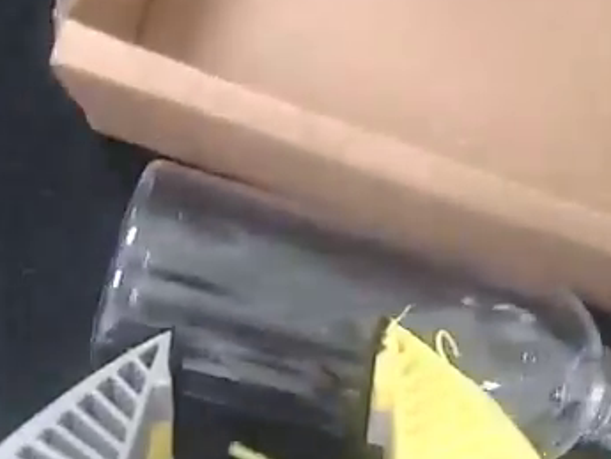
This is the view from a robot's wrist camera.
Tell me the distance from the camera to the surface at (569, 50).
About 194 mm.

Distance of the surface at (574, 162) from the lens?
About 191 mm.

Which is at less depth: the surface at (494, 190) or the surface at (62, 300)?
The surface at (494, 190).

How far into the scene is the surface at (186, 155), counting from the camera?
About 165 mm.

What depth would a depth sensor at the camera report for the surface at (526, 121)?
About 190 mm.

